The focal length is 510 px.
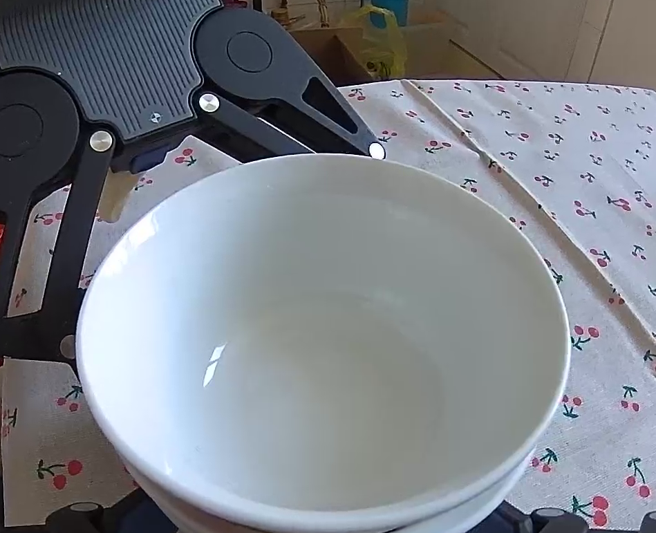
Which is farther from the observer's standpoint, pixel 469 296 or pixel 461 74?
pixel 461 74

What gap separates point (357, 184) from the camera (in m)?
0.137

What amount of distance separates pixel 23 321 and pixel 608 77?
1.354m

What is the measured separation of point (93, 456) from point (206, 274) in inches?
3.76

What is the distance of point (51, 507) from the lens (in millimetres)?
152

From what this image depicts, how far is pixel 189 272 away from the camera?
127 millimetres

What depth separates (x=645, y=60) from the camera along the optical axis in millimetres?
974

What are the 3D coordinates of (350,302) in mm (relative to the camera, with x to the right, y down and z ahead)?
(6, 10, 143)

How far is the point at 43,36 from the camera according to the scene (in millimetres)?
137

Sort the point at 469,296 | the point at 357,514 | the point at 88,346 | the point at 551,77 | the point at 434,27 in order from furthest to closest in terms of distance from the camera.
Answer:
the point at 434,27
the point at 551,77
the point at 469,296
the point at 88,346
the point at 357,514

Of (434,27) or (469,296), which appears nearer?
(469,296)

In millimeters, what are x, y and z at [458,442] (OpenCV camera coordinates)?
(31, 40, 112)

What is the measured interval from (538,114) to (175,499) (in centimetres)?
38.6

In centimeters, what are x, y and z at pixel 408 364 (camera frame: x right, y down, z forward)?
(2.1, 2.6, 13.4)

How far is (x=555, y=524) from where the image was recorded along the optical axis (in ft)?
0.259

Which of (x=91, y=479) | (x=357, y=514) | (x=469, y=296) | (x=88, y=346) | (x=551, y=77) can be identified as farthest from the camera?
(x=551, y=77)

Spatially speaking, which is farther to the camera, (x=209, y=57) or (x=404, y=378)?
(x=209, y=57)

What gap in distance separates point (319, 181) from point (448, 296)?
0.046 m

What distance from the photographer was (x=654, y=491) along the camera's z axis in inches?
6.53

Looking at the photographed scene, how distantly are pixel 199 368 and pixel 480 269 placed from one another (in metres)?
0.076

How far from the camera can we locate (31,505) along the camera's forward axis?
0.152 metres

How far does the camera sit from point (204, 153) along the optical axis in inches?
12.11

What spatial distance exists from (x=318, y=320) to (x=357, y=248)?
0.074 ft
